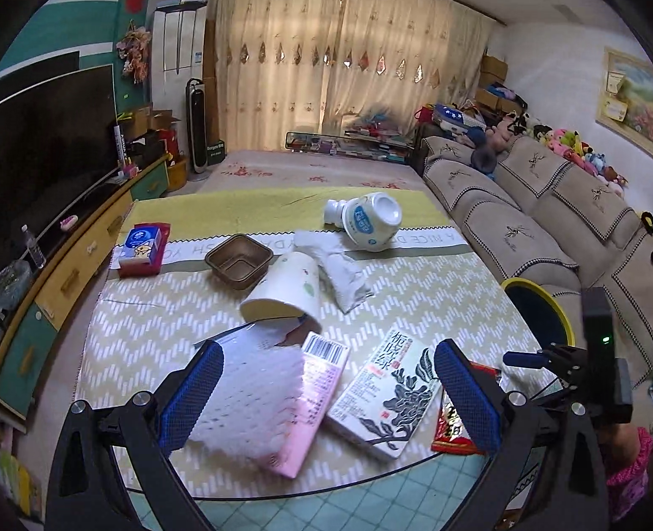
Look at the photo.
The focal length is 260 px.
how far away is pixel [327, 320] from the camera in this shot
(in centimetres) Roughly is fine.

29

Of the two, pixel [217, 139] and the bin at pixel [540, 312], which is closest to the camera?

bin at pixel [540, 312]

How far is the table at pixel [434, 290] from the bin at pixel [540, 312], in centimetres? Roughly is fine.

38

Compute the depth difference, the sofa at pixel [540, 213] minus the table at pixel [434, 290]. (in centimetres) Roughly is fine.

98

